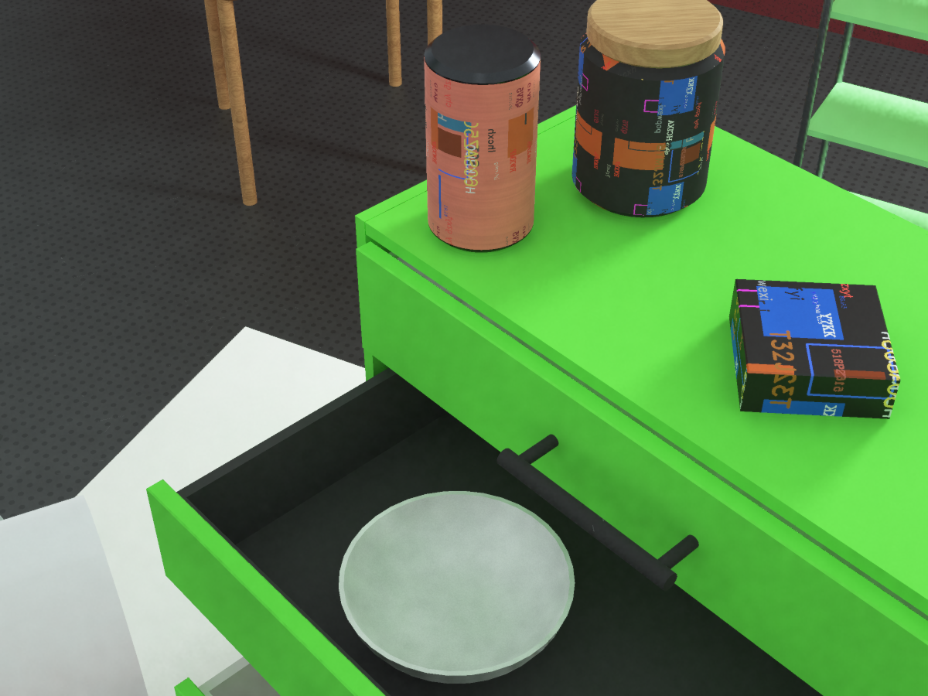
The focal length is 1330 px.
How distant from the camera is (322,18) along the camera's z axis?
320.1 centimetres

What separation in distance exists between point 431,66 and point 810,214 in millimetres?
267

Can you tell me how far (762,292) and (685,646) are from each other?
231 mm

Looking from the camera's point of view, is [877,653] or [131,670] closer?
[131,670]

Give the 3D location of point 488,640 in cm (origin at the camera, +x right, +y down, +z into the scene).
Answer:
(1.5, 17.9, 81.3)

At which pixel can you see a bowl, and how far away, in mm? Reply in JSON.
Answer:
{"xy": [456, 586], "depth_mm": 845}

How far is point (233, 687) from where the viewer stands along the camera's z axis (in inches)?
37.67

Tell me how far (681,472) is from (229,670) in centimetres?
42.3

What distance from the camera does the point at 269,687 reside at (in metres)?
0.989

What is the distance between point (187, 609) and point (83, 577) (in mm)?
640

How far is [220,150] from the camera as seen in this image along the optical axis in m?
2.752

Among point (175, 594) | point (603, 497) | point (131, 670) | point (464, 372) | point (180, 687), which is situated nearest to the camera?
point (131, 670)

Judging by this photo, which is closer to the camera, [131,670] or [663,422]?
[131,670]

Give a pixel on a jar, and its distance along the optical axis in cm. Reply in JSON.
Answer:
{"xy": [646, 104], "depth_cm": 77.6}

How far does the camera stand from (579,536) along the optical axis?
2.894ft

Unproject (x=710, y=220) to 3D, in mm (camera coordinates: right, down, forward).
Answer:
(155, -80, 832)

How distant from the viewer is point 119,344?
227.9cm

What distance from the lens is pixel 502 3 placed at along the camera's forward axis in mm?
3263

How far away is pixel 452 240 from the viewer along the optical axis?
31.58 inches
